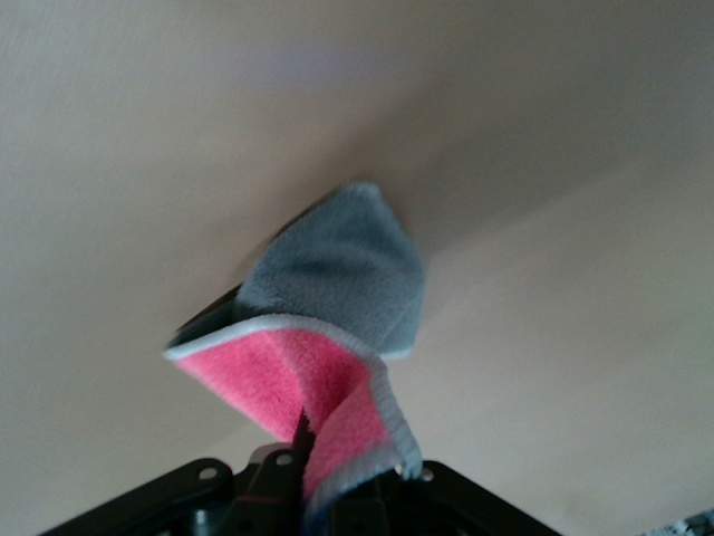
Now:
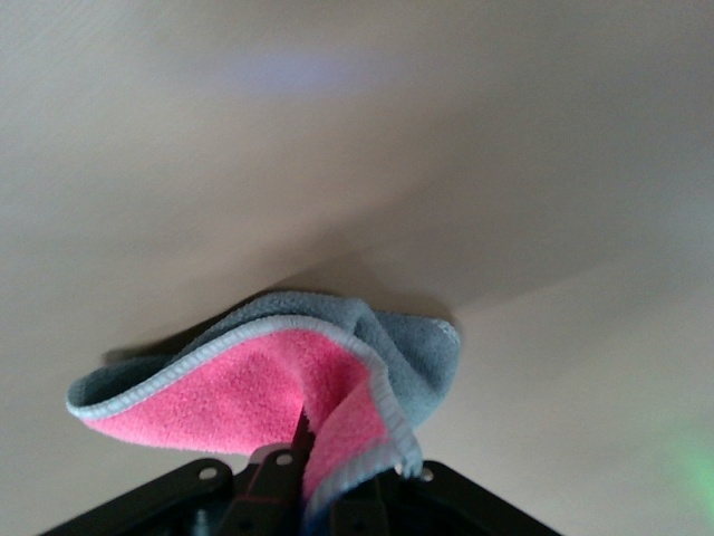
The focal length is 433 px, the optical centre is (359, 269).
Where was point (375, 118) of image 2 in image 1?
out of view
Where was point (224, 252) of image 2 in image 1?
[252, 156]
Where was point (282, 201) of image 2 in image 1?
[296, 95]
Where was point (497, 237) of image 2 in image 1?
[507, 101]
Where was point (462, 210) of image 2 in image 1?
[468, 77]
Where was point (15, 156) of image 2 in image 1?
[55, 87]
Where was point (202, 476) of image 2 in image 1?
on the gripper
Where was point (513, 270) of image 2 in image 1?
[529, 136]
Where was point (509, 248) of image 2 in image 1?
[521, 112]
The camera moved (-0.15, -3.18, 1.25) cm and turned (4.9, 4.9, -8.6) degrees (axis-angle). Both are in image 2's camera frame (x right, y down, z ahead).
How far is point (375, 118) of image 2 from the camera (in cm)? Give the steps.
Match in image 1: out of view, so can't triangulate
Depth by eye ≈ 14.2 cm
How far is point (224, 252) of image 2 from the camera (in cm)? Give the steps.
Match in image 1: (252, 156)
Lens distortion: small
Without the rotation = (252, 156) rotated by (-4.9, -4.9, 8.6) degrees = (230, 175)
Disparity in y = 175 - 252 = -77 px
Pixels from centre = 175 - 269 = -94 px
Depth = (focal length · move down - pixels from centre · move ahead) / disparity = (433 · (-3.18) - (-94) · 1.25) / (-77) = (-1376.94 - (-117.5)) / (-77) = -1259.44 / (-77) = 16.4 cm
